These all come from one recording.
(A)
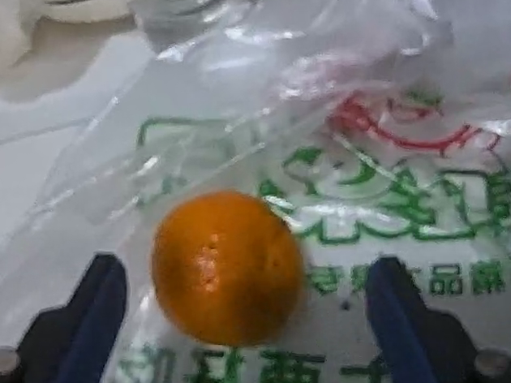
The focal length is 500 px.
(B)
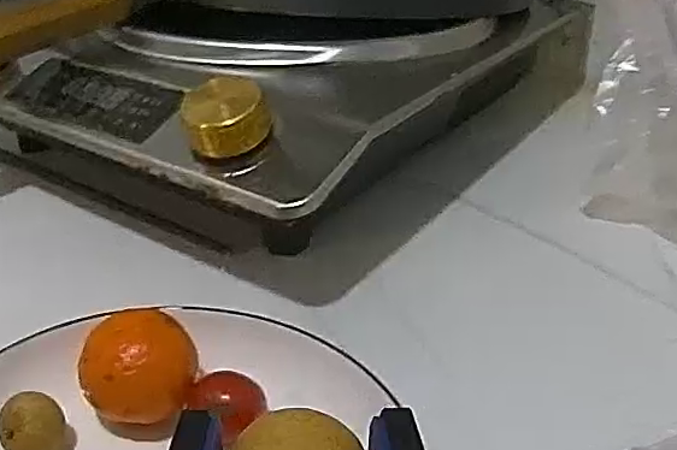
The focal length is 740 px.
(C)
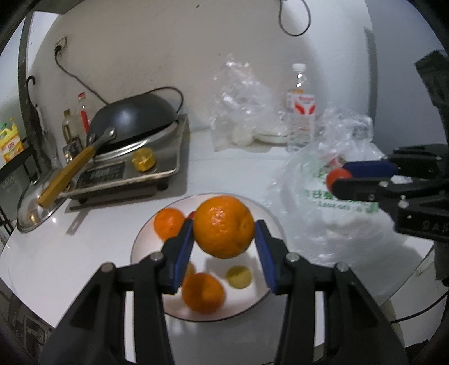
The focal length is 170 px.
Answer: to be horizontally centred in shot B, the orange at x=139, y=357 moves right.
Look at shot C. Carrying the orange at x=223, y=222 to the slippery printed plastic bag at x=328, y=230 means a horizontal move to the right in the frame.
